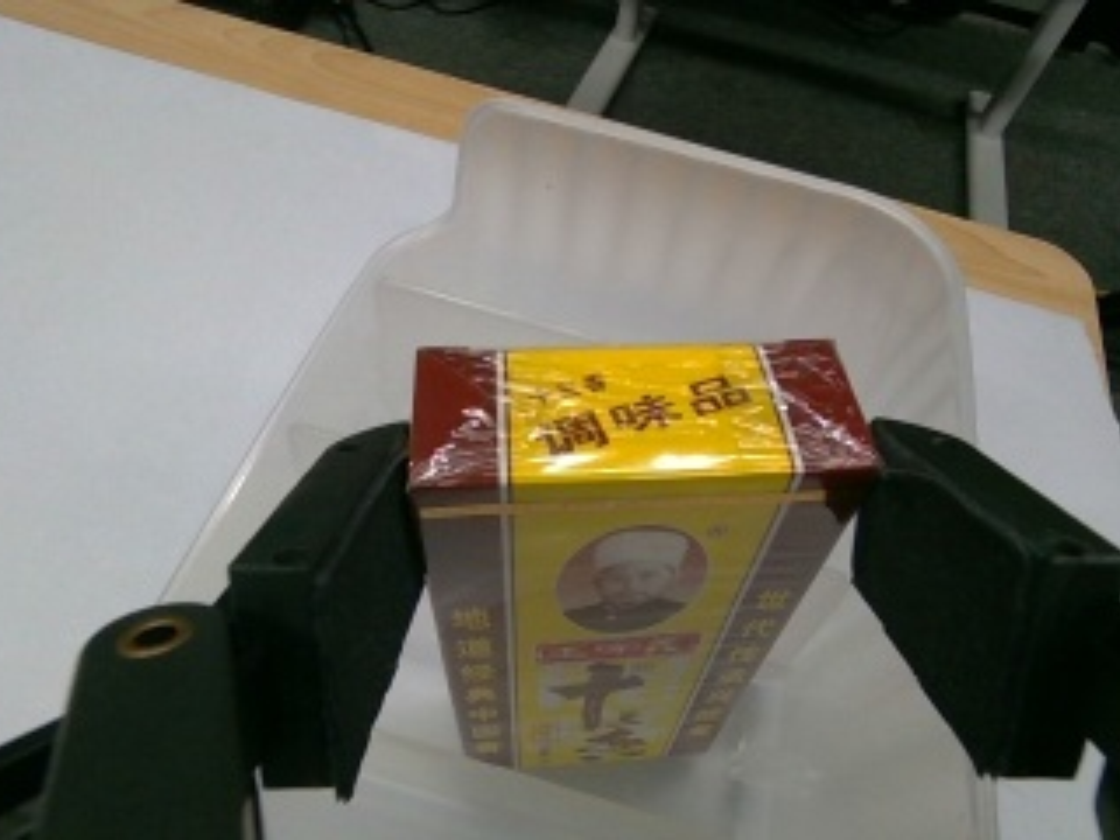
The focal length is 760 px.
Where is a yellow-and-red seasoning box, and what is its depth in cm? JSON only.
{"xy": [642, 481], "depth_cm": 8.5}
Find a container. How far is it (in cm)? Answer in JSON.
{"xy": [617, 236], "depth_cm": 21.0}
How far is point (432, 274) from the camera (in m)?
0.222
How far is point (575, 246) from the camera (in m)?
0.215
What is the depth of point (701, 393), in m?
0.092
